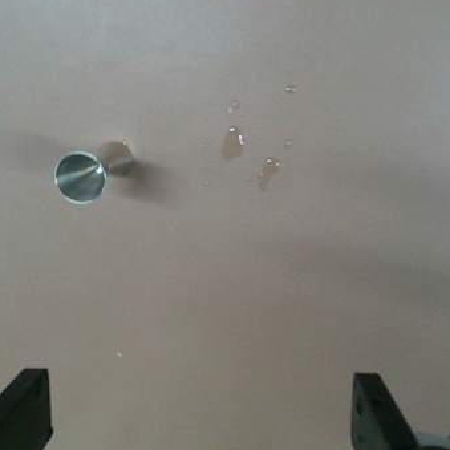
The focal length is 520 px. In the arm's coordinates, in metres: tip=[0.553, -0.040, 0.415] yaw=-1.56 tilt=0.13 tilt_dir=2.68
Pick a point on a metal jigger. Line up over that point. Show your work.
Metal jigger: pixel (84, 171)
Spot straight below the gripper: (246, 184)
Gap right in the image ≈ -0.149 m
Gap up in the image ≈ 0.031 m
Image right, in the arm's axes = (cos(yaw), sin(yaw)) = (cos(-1.56), sin(-1.56)) = (0.011, -1.000)
Image up, in the arm's axes = (-sin(yaw), cos(yaw)) = (1.000, 0.011)
Move = gap right × image right + gap up × image up = -0.149 × (0.011, -1.000) + 0.031 × (1.000, 0.011) = (0.029, 0.149) m
Goal = tip + move = (0.553, -0.040) + (0.029, 0.149) = (0.582, 0.109) m
Distance to move = √(0.029² + 0.149²) = 0.152 m
Lined up before moving (within 0.02 m)? 0.152 ≥ 0.02, so no
